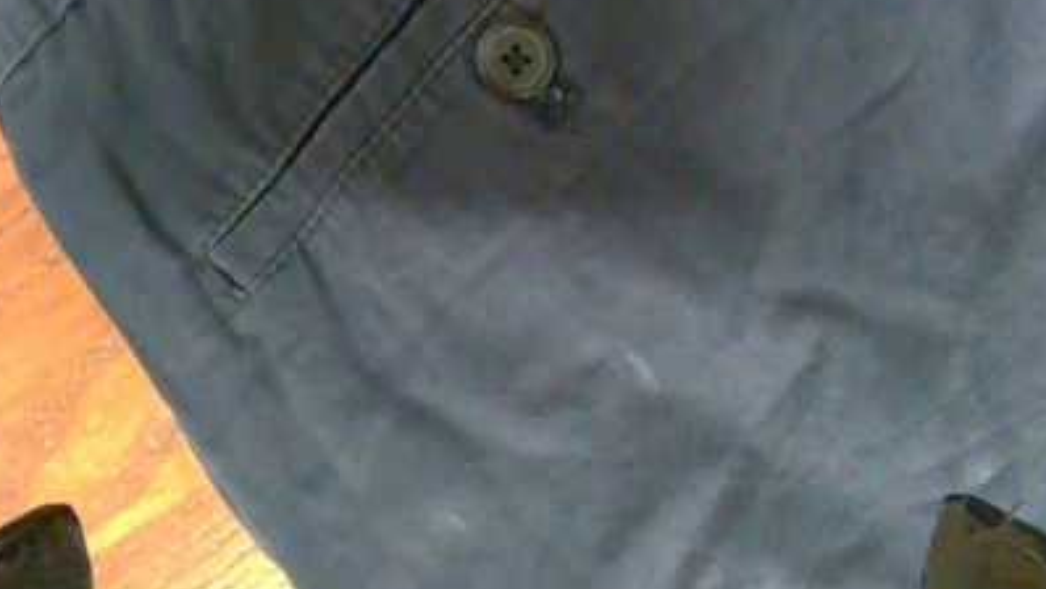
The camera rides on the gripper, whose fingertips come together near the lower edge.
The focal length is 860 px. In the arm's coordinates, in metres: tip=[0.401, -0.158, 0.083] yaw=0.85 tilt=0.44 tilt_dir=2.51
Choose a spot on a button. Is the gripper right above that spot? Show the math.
Button: pixel (516, 48)
Where the gripper would land: (516, 441)
Error right in the image ≈ -0.001 m
Error up in the image ≈ 0.077 m
Image right, in the arm's axes = (cos(yaw), sin(yaw)) = (cos(0.85), sin(0.85)) = (0.660, 0.751)
Image up, in the arm's axes = (-sin(yaw), cos(yaw)) = (-0.751, 0.660)
Move = error right × image right + error up × image up = -0.001 × (0.660, 0.751) + 0.077 × (-0.751, 0.660) = (-0.058, 0.050) m
Goal = tip + move = (0.401, -0.158) + (-0.058, 0.050) = (0.343, -0.108) m
Distance to move = √((-0.058)² + 0.050²) = 0.077 m
Lined up (within 0.02 m)? 0.077 ≥ 0.02, so no
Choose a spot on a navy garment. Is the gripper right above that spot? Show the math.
Navy garment: pixel (597, 358)
Where the gripper would land: (516, 441)
Error right in the image ≈ 0.015 m
Error up in the image ≈ 0.016 m
Image right, in the arm's axes = (cos(yaw), sin(yaw)) = (cos(0.85), sin(0.85)) = (0.660, 0.751)
Image up, in the arm's axes = (-sin(yaw), cos(yaw)) = (-0.751, 0.660)
Move = error right × image right + error up × image up = 0.015 × (0.660, 0.751) + 0.016 × (-0.751, 0.660) = (-0.002, 0.022) m
Goal = tip + move = (0.401, -0.158) + (-0.002, 0.022) = (0.399, -0.136) m
Distance to move = √((-0.002)² + 0.022²) = 0.022 m
Lined up (within 0.02 m)? 0.022 ≥ 0.02, so no
